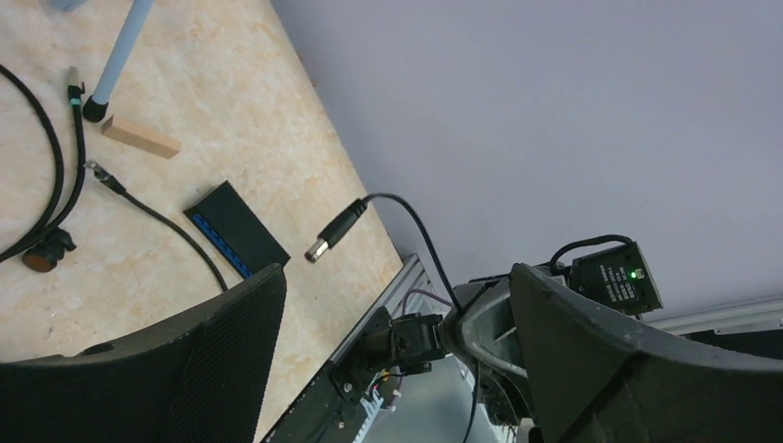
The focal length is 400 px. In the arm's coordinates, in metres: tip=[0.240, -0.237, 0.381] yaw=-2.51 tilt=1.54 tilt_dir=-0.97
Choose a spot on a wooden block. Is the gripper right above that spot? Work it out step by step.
Wooden block: pixel (121, 129)
Where the gripper would land: (37, 408)
Offset right in the picture ~ -0.061 m (measured parallel to the ground, though from here the point appears right of the landing spot)
Offset up in the picture ~ 0.267 m
Picture right, in the arm's axes = (cos(yaw), sin(yaw)) = (cos(-2.51), sin(-2.51)) = (-0.807, -0.590)
Picture up, in the arm's axes = (-sin(yaw), cos(yaw)) = (0.590, -0.807)
Move = offset right * picture right + offset up * picture up = -0.061 * (-0.807, -0.590) + 0.267 * (0.590, -0.807) = (0.207, -0.179) m
New position = tip + move = (0.240, -0.237) + (0.207, -0.179) = (0.447, -0.416) m
Length of the move = sqrt(0.207**2 + (-0.179)**2) = 0.274 m
Lined up (within 0.02 m)? 0.274 >= 0.02, so no
